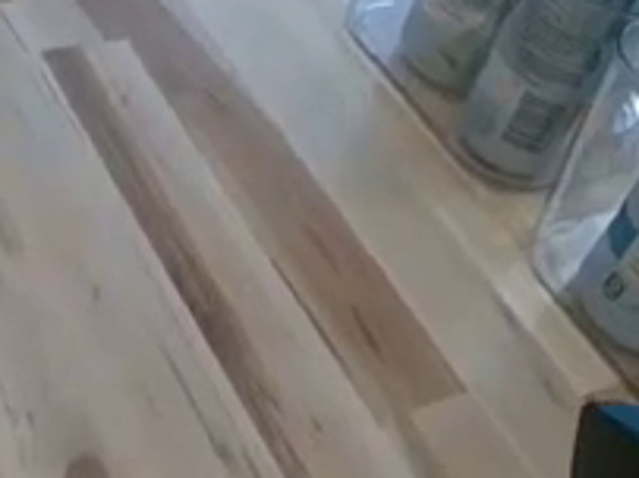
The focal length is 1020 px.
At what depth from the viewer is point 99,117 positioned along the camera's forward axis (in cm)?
44.9

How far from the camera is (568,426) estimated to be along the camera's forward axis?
0.405 meters

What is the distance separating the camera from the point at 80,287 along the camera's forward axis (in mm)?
381

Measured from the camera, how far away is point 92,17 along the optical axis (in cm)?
49.5

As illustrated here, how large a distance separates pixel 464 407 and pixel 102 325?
140mm

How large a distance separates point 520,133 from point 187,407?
205 millimetres

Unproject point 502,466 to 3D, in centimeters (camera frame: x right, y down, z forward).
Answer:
(6.5, 8.3, 38.2)

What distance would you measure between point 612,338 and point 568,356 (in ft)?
0.061

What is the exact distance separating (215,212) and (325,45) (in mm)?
144

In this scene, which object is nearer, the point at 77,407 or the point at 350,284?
the point at 77,407

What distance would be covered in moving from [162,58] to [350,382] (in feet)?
0.635

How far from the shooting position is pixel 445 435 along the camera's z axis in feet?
1.263

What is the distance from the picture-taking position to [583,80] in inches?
17.72

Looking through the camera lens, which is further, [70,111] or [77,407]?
[70,111]

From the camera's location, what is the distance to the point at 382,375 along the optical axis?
1.296 ft

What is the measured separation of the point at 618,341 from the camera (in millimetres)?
429

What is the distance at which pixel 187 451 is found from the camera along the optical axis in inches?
13.65

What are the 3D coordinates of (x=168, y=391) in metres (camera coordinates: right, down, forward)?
(-0.055, 0.054, 0.361)

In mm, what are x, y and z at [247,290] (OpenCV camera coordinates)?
(-30, 20, 404)

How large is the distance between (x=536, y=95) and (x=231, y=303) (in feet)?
0.539
